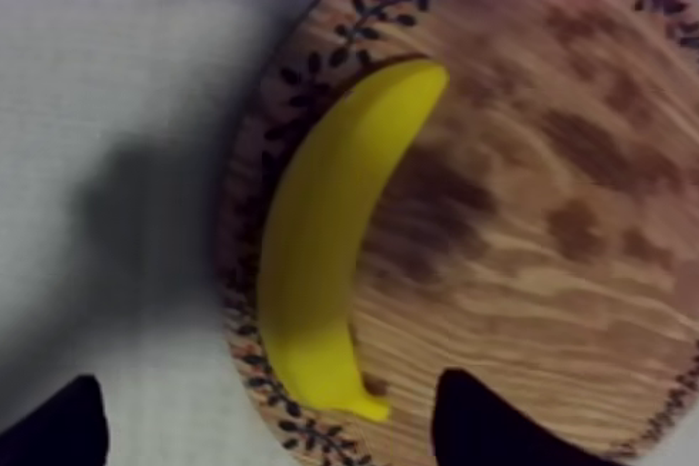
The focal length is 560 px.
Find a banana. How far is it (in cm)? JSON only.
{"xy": [348, 157], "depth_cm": 17.9}
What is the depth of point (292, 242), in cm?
18.5
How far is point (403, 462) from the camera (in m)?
0.251
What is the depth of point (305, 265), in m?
0.185
